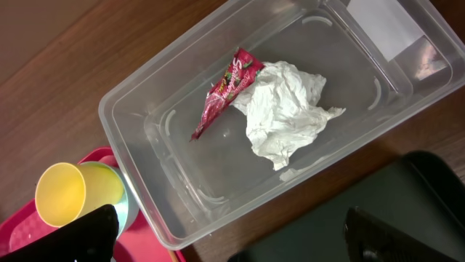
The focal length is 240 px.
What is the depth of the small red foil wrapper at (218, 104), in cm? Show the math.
Actual size: about 13.3 cm
Edge pixels: (195, 139), (252, 55)
Size in pixels = sqrt((252 - 195)^2 + (139 - 55)^2) = 102 px
Distance = focal length * actual size / size in pixels = 240 * 13.3 / 102 = 31.3 cm
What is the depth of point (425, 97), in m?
0.201
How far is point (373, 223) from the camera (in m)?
0.077
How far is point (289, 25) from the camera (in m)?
0.326
